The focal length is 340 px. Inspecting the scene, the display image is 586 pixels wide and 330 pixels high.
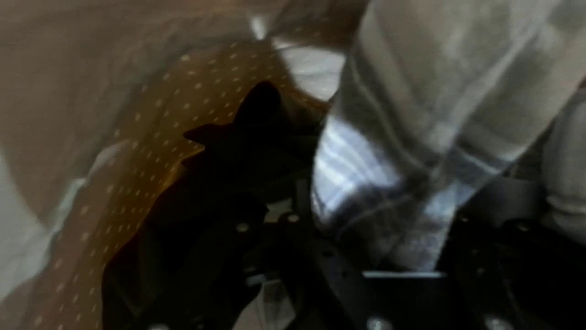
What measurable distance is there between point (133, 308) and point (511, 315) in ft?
0.624

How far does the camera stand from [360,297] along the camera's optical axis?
0.076m

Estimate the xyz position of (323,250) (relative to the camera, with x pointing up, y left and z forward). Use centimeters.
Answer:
(-2.4, -0.8, 9.7)

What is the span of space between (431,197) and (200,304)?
0.076m

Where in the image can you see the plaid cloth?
(411, 137)

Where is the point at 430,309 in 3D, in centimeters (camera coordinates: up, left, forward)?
(-3.6, -3.3, 8.3)

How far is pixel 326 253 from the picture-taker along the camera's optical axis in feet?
0.313

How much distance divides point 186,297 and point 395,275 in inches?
2.25

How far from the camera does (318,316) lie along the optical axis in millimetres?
81

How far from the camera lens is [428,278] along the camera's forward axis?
9.5cm

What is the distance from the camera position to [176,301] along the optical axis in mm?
83

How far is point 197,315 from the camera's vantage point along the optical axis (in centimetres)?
8.1

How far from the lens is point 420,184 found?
0.110m

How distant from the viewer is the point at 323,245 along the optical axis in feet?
0.327
